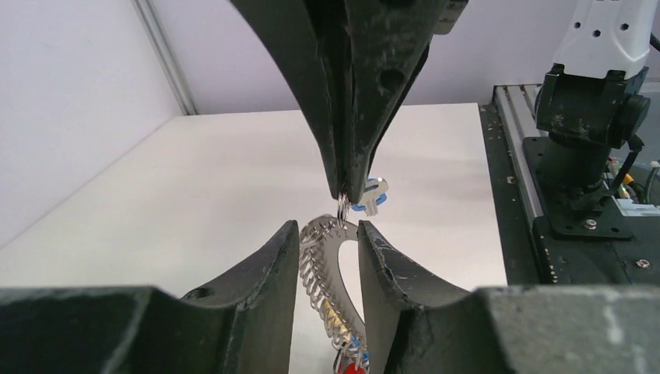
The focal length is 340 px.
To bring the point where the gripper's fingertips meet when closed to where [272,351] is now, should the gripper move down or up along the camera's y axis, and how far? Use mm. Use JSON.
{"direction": "down", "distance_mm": 22}

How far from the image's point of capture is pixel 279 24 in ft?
0.29

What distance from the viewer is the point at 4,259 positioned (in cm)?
47.9

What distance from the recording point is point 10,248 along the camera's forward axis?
19.57 inches

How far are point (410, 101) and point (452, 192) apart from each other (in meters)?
0.34

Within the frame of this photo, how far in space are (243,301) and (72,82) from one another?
2.371 feet

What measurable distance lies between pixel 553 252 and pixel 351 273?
206 millimetres

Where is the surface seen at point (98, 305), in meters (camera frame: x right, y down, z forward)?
(-0.023, 0.011, 0.033)

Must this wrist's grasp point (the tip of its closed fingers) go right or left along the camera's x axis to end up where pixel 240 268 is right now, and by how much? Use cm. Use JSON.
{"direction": "left", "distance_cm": 2.3}

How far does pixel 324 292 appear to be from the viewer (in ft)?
0.62

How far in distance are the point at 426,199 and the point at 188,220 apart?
1.095ft

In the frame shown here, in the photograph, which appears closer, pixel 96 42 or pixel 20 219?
pixel 20 219

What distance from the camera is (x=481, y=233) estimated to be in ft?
1.23

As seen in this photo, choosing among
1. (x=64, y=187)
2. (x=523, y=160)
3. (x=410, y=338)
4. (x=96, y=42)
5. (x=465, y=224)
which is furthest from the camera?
(x=96, y=42)

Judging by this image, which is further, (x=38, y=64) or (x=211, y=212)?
(x=38, y=64)

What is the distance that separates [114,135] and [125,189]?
0.16 m

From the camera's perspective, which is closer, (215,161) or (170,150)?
(215,161)

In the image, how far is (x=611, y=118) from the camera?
30.7 cm

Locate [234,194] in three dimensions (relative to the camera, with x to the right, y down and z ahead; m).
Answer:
(-0.151, 0.007, 0.516)

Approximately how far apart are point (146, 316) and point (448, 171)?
481 millimetres

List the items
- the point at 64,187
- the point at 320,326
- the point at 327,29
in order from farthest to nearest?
the point at 64,187, the point at 320,326, the point at 327,29

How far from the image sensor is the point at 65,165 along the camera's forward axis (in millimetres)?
585

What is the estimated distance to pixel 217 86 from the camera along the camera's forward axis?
813 millimetres

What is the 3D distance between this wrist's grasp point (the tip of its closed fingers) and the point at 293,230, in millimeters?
23

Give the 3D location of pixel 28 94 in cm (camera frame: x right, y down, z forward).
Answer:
(-48.5, -15.1, 53.0)

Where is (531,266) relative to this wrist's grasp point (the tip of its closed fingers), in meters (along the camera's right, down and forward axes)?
(0.207, 0.062, 0.193)

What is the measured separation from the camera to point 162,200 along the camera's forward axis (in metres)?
0.53
